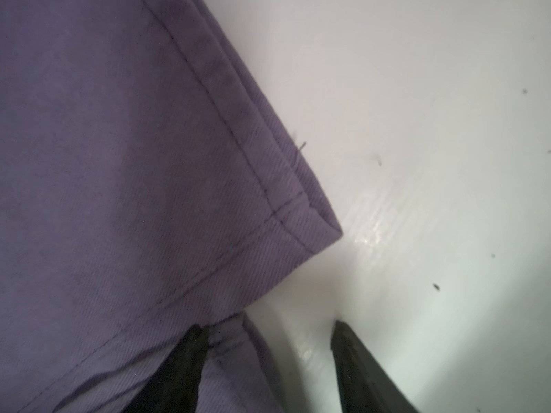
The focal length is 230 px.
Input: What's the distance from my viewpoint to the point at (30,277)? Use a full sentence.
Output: The point at (30,277) lies at roughly 3.7 inches from the camera.
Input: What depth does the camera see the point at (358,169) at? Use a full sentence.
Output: Measured from the camera, the point at (358,169) is 3.3 inches away.
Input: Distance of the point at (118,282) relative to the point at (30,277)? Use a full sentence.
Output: The 3D distance between the point at (30,277) and the point at (118,282) comes to 1.5 inches.
